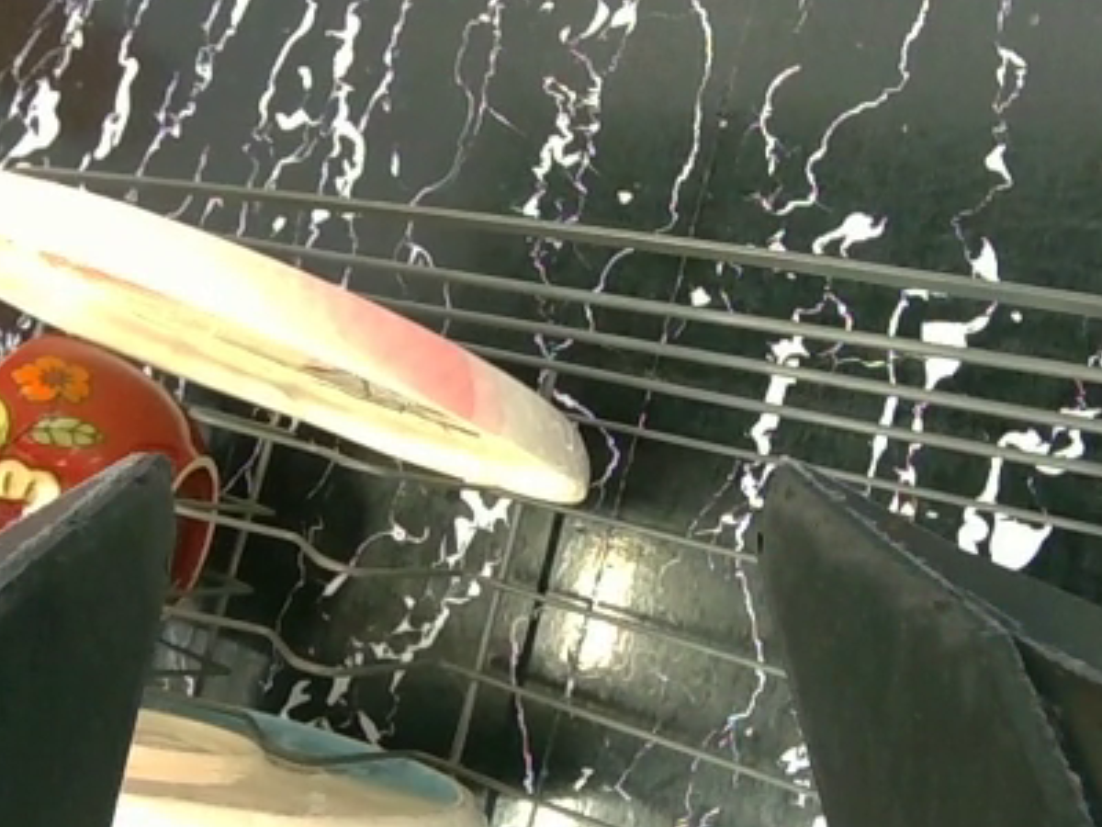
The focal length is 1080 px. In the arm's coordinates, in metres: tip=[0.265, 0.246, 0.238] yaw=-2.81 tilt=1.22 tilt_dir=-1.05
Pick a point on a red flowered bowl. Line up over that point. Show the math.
Red flowered bowl: pixel (31, 458)
Where the gripper would land: (792, 595)
Offset right in the picture ~ -0.201 m
Offset up in the picture ~ 0.041 m
Picture right, in the arm's axes = (cos(yaw), sin(yaw)) = (cos(-2.81), sin(-2.81)) = (-0.946, -0.326)
Picture up, in the arm's axes = (-sin(yaw), cos(yaw)) = (0.326, -0.946)
Move = offset right * picture right + offset up * picture up = -0.201 * (-0.946, -0.326) + 0.041 * (0.326, -0.946) = (0.204, 0.027) m
Goal = tip + move = (0.265, 0.246) + (0.204, 0.027) = (0.469, 0.273) m
Length of the move = sqrt(0.204**2 + 0.027**2) = 0.206 m
Lined up before the move (within 0.02 m)? 0.206 >= 0.02, so no
